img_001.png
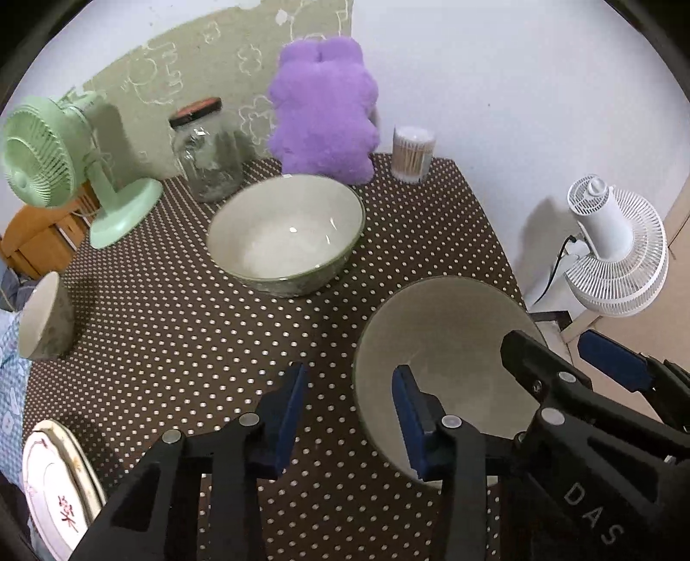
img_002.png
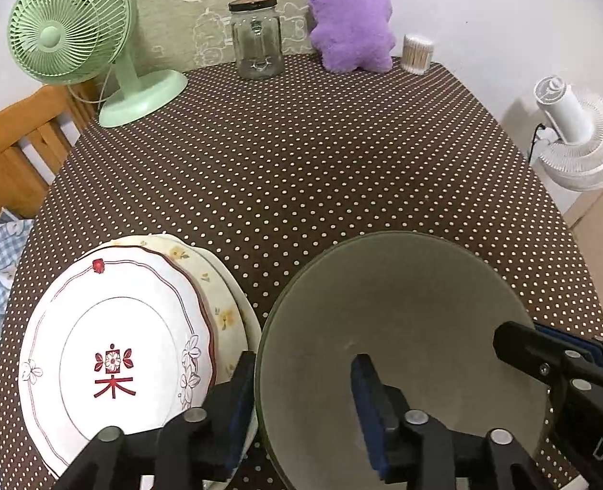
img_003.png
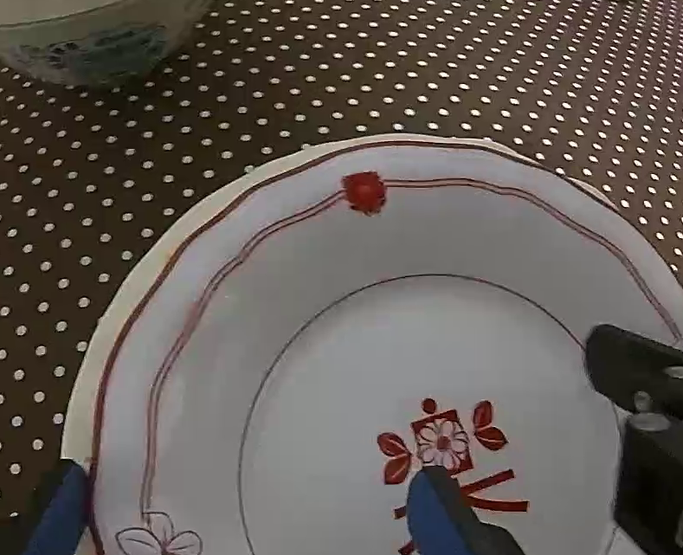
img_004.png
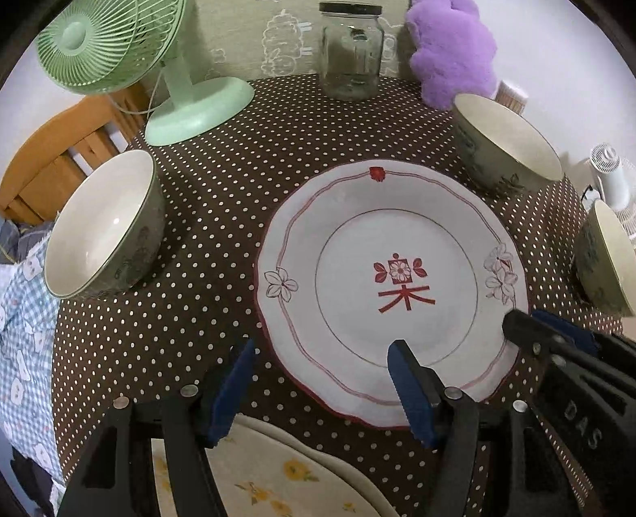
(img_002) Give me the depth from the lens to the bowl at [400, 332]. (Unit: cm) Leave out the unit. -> 12.3
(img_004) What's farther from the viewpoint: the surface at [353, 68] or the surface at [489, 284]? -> surface at [353, 68]
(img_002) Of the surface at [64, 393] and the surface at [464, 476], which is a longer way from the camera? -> surface at [64, 393]
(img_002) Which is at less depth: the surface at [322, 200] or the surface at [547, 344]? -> surface at [547, 344]
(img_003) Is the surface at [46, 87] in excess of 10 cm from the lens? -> Yep.
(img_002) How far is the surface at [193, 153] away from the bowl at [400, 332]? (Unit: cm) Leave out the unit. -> 29.7
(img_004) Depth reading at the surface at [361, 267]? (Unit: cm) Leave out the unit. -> 15.8
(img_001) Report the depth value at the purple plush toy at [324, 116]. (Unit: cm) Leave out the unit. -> 24.7
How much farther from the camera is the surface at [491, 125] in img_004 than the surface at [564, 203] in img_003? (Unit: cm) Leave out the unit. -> 3.8
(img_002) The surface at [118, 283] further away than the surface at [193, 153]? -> Nope.
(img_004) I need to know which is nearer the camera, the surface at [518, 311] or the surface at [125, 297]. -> surface at [518, 311]
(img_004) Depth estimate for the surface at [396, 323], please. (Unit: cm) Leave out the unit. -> 14.3
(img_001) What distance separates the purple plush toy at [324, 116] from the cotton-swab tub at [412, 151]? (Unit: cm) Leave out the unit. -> 11.7
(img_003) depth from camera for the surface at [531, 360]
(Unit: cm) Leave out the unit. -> 15.1
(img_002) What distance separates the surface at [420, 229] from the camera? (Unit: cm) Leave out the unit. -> 24.7
